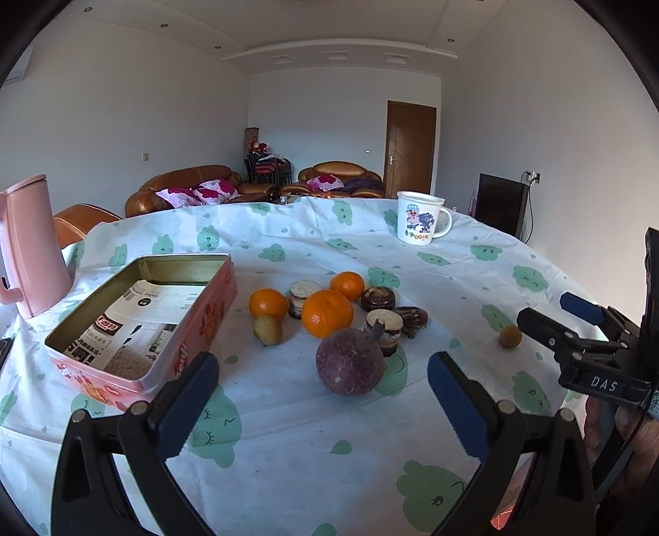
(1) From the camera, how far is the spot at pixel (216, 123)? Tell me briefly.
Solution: Approximately 123.5 inches.
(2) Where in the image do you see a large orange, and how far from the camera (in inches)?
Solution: (327, 313), 8.4 inches
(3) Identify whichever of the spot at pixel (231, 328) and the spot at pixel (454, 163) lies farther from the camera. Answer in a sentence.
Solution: The spot at pixel (454, 163) is deeper.
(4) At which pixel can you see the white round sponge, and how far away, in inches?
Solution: I can't spot any white round sponge.
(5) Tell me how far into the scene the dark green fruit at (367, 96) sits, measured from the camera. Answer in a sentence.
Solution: This image doesn't seem to have a dark green fruit in it.
